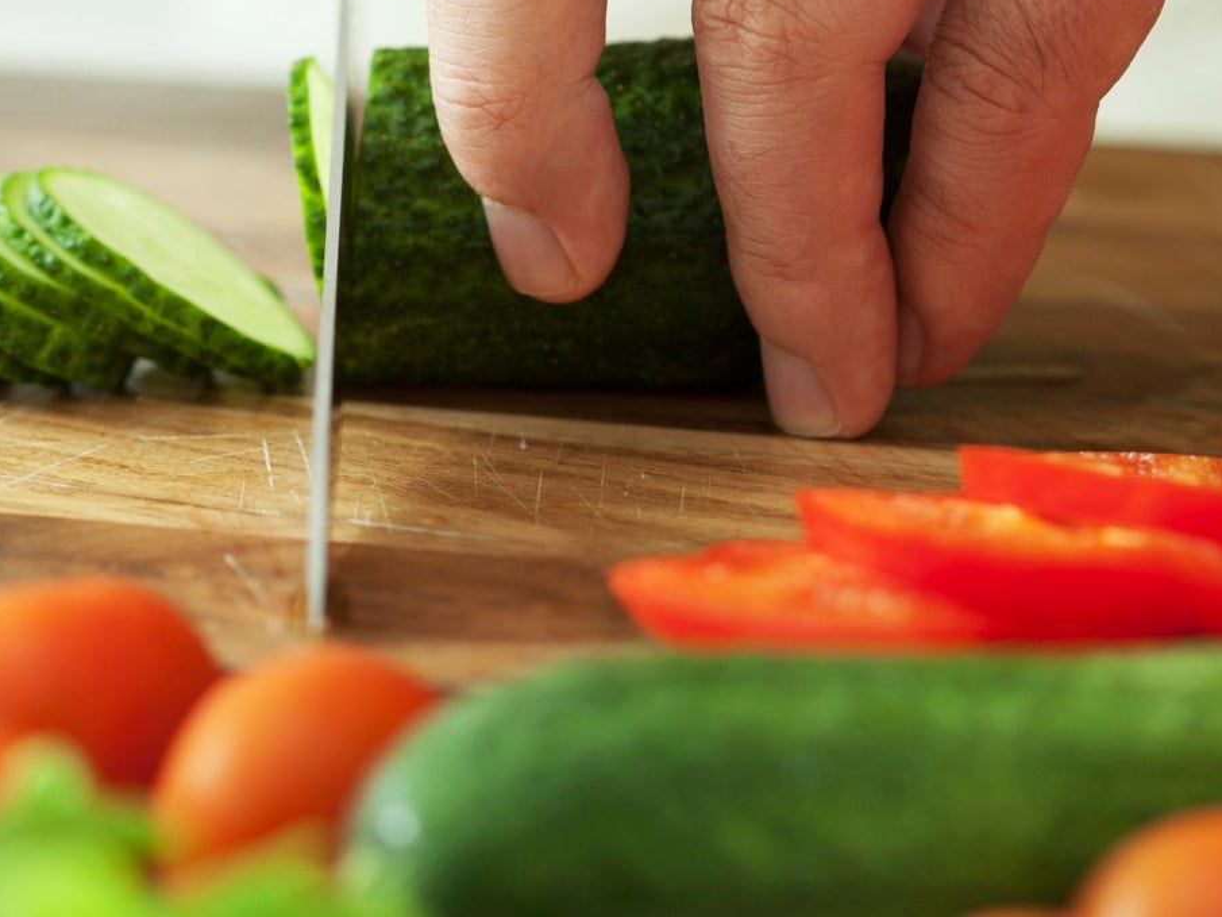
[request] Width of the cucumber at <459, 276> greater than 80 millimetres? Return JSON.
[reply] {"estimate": false}
